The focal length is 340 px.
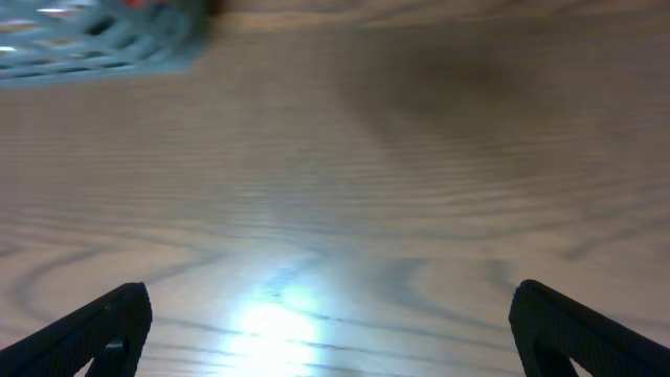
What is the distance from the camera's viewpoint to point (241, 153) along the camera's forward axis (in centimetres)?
27.9

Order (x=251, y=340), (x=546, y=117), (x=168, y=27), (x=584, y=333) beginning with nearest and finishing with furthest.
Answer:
1. (x=584, y=333)
2. (x=168, y=27)
3. (x=546, y=117)
4. (x=251, y=340)

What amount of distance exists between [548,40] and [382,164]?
5.99 inches

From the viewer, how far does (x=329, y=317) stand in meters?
0.267

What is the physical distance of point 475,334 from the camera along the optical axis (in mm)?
252

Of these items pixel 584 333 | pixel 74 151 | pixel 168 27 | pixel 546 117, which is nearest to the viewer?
pixel 584 333

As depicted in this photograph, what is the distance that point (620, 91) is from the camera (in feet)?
0.793

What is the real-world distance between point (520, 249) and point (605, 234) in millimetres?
59

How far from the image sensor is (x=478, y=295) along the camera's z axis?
0.252m

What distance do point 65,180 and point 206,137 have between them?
5.47 inches

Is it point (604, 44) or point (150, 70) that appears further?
point (150, 70)

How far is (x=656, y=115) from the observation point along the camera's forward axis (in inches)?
9.38

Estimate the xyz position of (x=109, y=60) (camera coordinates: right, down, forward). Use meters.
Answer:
(-0.147, -0.084, 0.223)

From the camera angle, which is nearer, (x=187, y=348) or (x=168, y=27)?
(x=168, y=27)

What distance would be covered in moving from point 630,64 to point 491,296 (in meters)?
0.195

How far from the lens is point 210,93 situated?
28.3 cm

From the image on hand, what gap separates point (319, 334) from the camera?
0.268 m

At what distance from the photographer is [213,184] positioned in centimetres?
28.2

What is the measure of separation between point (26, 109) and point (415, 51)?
347mm

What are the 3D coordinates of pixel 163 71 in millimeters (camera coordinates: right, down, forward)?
(-142, -97, 286)

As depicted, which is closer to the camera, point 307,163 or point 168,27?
point 168,27

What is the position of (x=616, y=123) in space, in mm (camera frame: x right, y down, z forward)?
(204, -46, 242)

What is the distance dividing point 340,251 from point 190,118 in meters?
0.167
